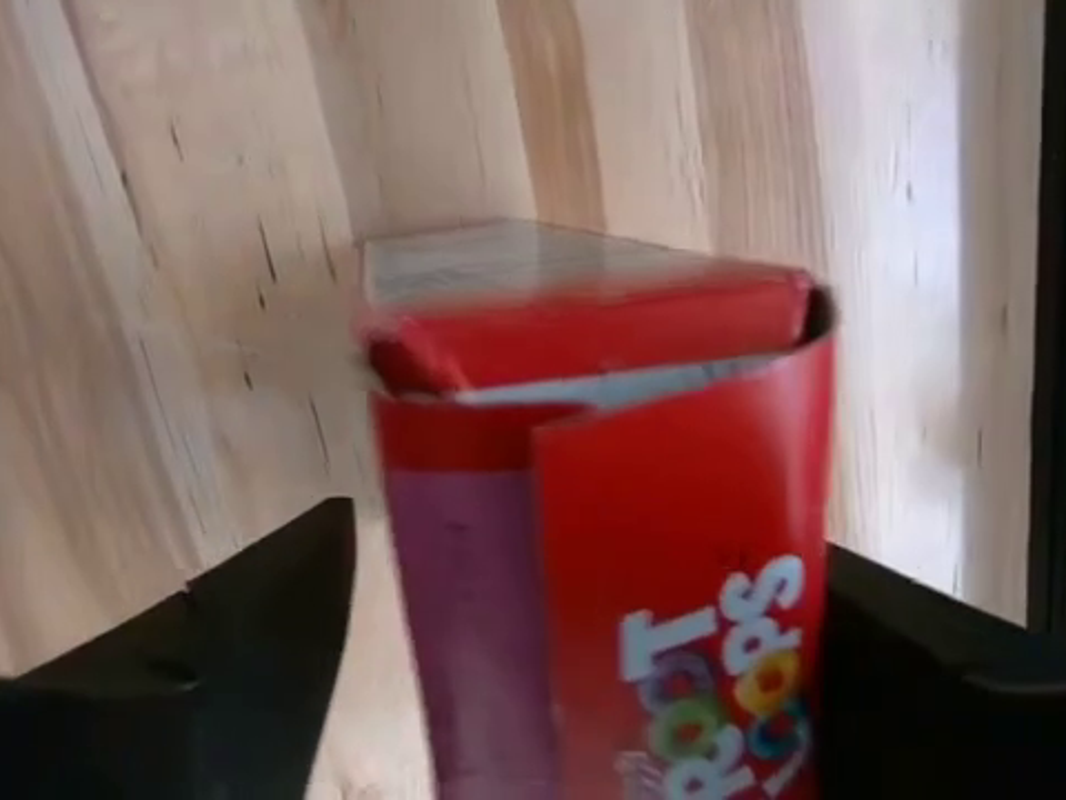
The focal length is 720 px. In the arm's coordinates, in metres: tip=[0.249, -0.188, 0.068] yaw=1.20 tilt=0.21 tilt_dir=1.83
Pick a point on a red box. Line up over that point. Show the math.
Red box: pixel (636, 581)
Where the gripper would land: (540, 523)
Offset right in the image ≈ -0.004 m
Offset up in the image ≈ 0.012 m (measured parallel to the ground, though from here the point appears below the landing spot)
Image right, in the arm's axes = (cos(yaw), sin(yaw)) = (cos(1.20), sin(1.20)) = (0.362, 0.932)
Image up, in the arm's axes = (-sin(yaw), cos(yaw)) = (-0.932, 0.362)
Move = offset right × image right + offset up × image up = -0.004 × (0.362, 0.932) + 0.012 × (-0.932, 0.362) = (-0.013, 0.001) m
Target = tip + move = (0.249, -0.188) + (-0.013, 0.001) = (0.236, -0.187) m
Length of the move = √((-0.013)² + 0.001²) = 0.013 m
Lined up before the move (within 0.02 m)? 0.013 < 0.02, so yes
